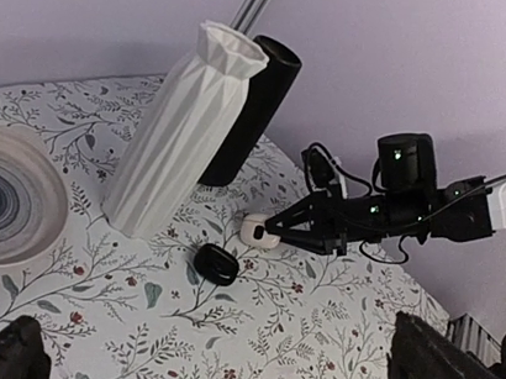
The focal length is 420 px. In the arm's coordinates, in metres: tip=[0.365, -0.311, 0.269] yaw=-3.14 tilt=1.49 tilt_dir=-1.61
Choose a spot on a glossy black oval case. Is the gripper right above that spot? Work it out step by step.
Glossy black oval case: pixel (216, 264)
Spot straight below the gripper: below the image
Error right in the image ~ 0.126 m
Error up in the image ~ 0.263 m
Image right, in the arm's axes = (cos(yaw), sin(yaw)) = (cos(-3.14), sin(-3.14)) = (-1.000, -0.002)
Image up, in the arm's axes = (-sin(yaw), cos(yaw)) = (0.002, -1.000)
Move = error right * image right + error up * image up = 0.126 * (-1.000, -0.002) + 0.263 * (0.002, -1.000) = (-0.125, -0.263) m
Goal = tip + move = (0.365, -0.311) + (-0.125, -0.263) = (0.240, -0.574) m
Distance to move = sqrt((-0.125)**2 + (-0.263)**2) = 0.291 m
Lined up (within 0.02 m)? 0.291 >= 0.02, so no
